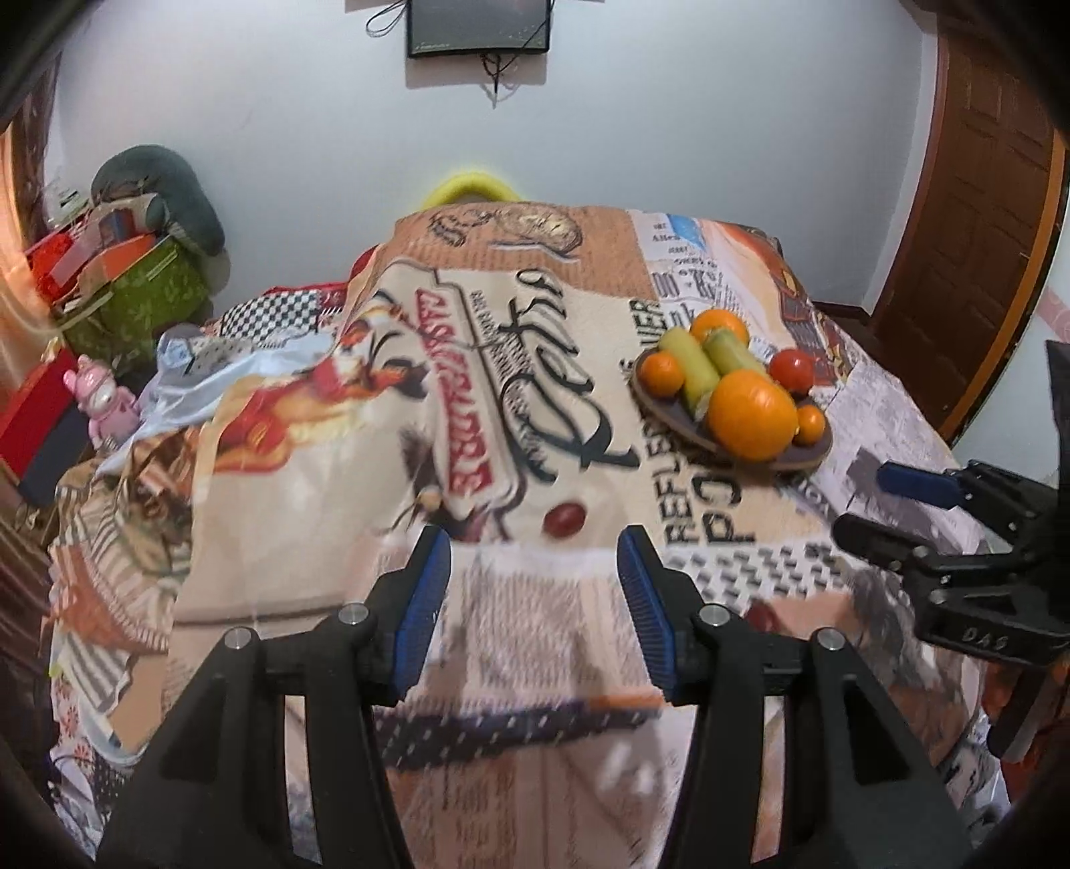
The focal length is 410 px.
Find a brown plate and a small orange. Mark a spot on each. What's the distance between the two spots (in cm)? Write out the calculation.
Brown plate: at (670, 412), depth ≈ 31.0 cm
Small orange: at (659, 372), depth ≈ 31.8 cm
Gap across the image ≈ 3.3 cm
Depth gap = 31.8 − 31.0 = 0.8 cm
Distance = √(gap across the image² + depth gap²) = √(3.3² + 0.8²) = 3.4 cm
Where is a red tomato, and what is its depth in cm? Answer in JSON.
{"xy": [793, 369], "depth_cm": 33.5}
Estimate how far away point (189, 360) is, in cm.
39.7
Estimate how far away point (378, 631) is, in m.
0.071
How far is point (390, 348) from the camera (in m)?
0.327
